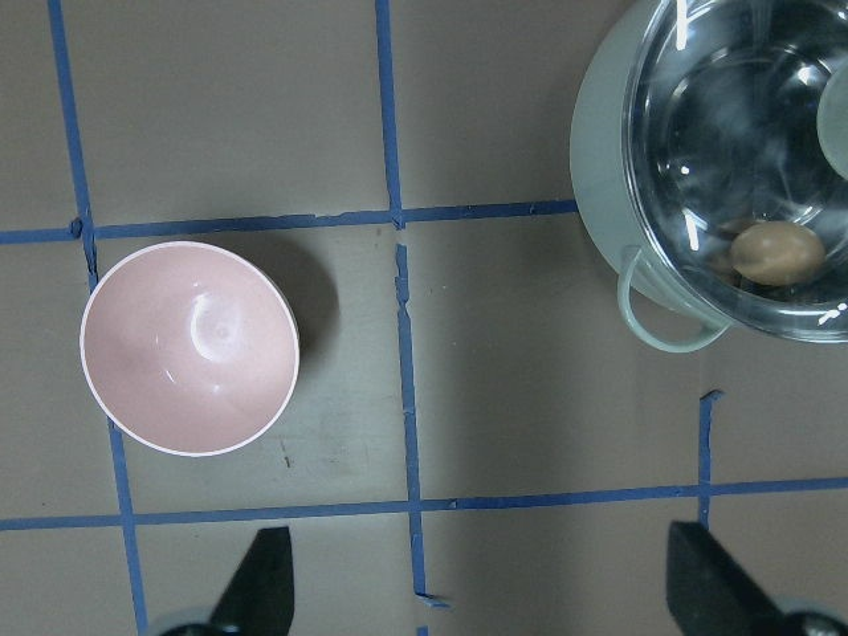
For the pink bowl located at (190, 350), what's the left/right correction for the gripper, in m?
left 0.198m

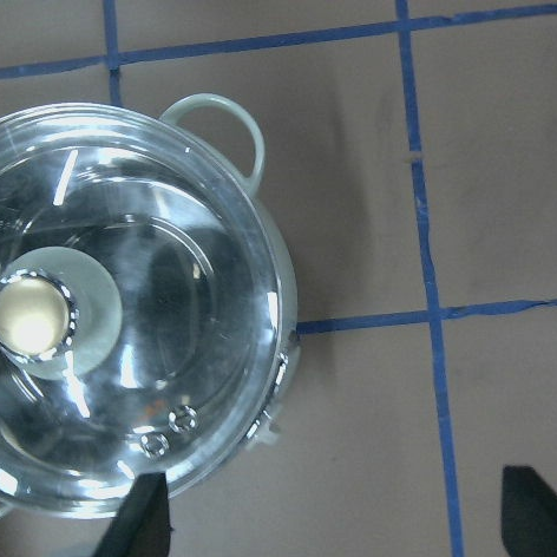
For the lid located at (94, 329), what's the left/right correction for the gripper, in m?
left 0.113m

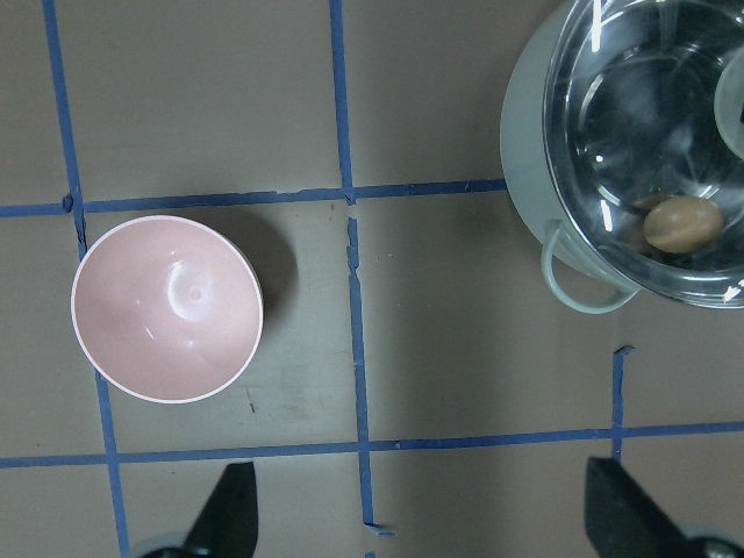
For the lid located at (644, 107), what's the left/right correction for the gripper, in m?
right 0.194m

